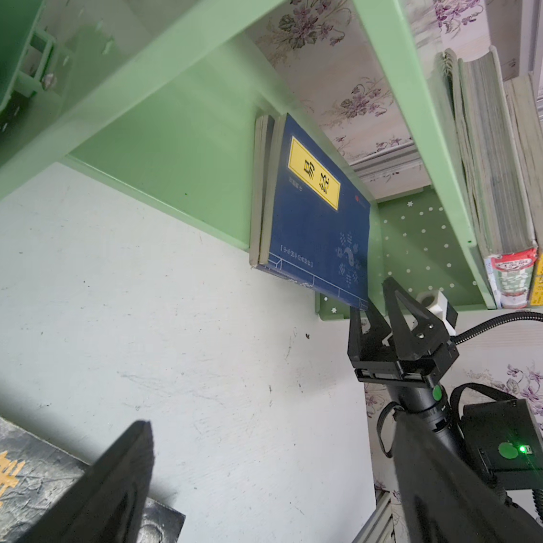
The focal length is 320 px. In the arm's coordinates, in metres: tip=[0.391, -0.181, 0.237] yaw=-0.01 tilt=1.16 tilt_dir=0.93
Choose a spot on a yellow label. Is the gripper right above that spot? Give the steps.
Yellow label: pixel (306, 167)
Going straight down, the gripper lands at: (9, 406)
Error right in the picture ≈ 0.138 m
Error up in the picture ≈ 0.191 m
Picture right, in the arm's axes = (cos(yaw), sin(yaw)) = (cos(-0.01), sin(-0.01)) = (1.000, -0.010)
Picture up, in the arm's axes = (-sin(yaw), cos(yaw)) = (0.010, 1.000)
Move = error right × picture right + error up × picture up = 0.138 × (1.000, -0.010) + 0.191 × (0.010, 1.000) = (0.140, 0.190) m
Goal = tip + move = (0.391, -0.181) + (0.140, 0.190) = (0.531, 0.009) m
Length of the move = √(0.140² + 0.190²) = 0.236 m
Lined up (within 0.02 m)? 0.236 ≥ 0.02, so no
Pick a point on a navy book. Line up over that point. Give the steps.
Navy book: pixel (313, 207)
Going straight down, the gripper lands at: (9, 406)
Error right in the picture ≈ 0.153 m
Error up in the picture ≈ 0.161 m
Picture right, in the arm's axes = (cos(yaw), sin(yaw)) = (cos(-0.01), sin(-0.01)) = (1.000, -0.010)
Picture up, in the arm's axes = (-sin(yaw), cos(yaw)) = (0.010, 1.000)
Move = error right × picture right + error up × picture up = 0.153 × (1.000, -0.010) + 0.161 × (0.010, 1.000) = (0.155, 0.159) m
Goal = tip + move = (0.391, -0.181) + (0.155, 0.159) = (0.546, -0.022) m
Length of the move = √(0.155² + 0.159²) = 0.222 m
Lined up before the move (within 0.02 m)? 0.222 ≥ 0.02, so no
